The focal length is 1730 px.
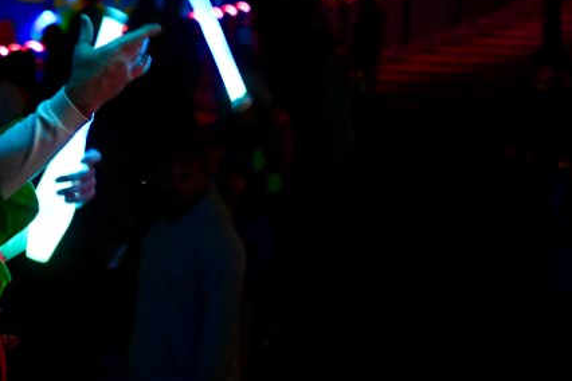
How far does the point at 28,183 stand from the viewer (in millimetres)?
3725

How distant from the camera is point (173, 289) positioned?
629 centimetres

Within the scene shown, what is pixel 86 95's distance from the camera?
363cm

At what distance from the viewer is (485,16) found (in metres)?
20.7

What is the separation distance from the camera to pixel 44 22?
1510cm

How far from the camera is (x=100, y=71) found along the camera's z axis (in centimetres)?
363

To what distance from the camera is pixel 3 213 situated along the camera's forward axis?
3.63 metres

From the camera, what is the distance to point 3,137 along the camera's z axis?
11.9ft
